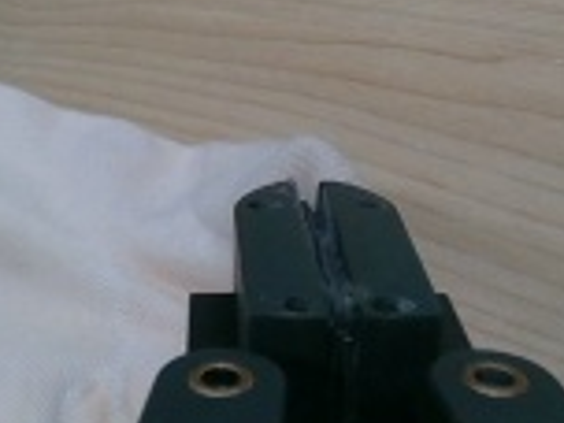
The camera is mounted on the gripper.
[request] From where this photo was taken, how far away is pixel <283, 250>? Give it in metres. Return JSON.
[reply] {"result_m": 0.086}
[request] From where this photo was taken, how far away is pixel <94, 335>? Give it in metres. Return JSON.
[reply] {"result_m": 0.144}
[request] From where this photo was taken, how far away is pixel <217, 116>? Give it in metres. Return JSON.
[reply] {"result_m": 0.224}
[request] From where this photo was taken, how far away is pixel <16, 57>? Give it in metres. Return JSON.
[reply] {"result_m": 0.267}
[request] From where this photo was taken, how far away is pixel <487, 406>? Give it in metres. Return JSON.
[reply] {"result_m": 0.067}
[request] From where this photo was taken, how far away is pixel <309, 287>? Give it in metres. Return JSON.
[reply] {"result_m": 0.080}
